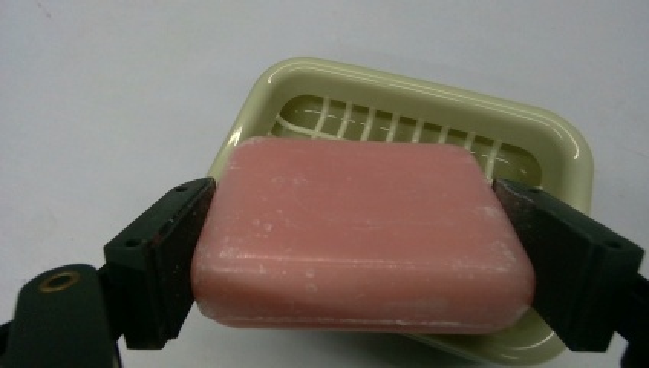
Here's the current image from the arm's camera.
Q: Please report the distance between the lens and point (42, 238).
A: 149 mm
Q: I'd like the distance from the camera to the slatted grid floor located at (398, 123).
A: 133 mm
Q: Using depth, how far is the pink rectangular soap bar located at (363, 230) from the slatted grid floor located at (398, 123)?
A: 73 mm
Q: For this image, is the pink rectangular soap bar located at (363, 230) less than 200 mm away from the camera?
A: yep
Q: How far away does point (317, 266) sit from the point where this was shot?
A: 67 mm
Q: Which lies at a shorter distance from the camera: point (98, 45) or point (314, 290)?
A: point (314, 290)
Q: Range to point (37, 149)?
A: 169 mm
